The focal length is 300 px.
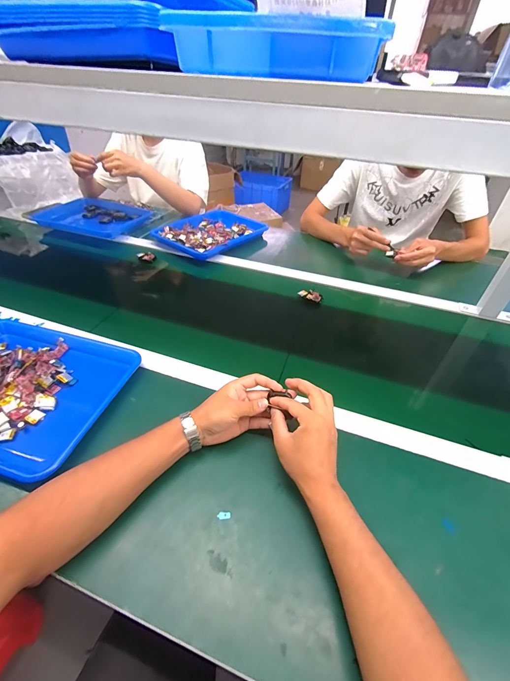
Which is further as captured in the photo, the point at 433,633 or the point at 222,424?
the point at 222,424

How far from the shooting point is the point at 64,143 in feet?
5.743

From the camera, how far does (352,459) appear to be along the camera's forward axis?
1.482 ft

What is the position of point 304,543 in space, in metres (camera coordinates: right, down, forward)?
(0.059, 0.242, 0.363)

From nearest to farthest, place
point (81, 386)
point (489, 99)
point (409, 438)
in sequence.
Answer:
point (489, 99), point (409, 438), point (81, 386)

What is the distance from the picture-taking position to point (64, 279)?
4.229 ft

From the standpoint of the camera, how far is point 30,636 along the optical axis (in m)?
0.765

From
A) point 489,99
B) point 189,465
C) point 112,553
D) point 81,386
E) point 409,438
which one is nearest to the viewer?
point 489,99

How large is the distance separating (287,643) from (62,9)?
2.295 ft

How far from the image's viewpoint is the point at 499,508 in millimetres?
402

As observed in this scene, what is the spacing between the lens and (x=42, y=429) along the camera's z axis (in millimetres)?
462

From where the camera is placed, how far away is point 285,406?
1.332 feet

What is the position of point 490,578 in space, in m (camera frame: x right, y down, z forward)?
(0.263, 0.266, 0.340)

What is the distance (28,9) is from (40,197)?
0.952m

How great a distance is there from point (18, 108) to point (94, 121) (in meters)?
0.094

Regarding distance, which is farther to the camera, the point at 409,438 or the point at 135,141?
the point at 135,141

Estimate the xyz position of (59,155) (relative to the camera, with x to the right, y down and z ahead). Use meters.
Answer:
(-0.748, -0.707, 1.166)

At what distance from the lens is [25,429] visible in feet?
1.491

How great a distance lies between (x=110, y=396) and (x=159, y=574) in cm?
25.0

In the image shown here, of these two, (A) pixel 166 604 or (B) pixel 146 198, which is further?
(B) pixel 146 198

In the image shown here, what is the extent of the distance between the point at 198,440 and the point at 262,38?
44.9 cm

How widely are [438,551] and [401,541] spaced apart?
0.136 feet

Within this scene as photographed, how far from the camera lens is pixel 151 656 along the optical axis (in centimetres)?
45.9
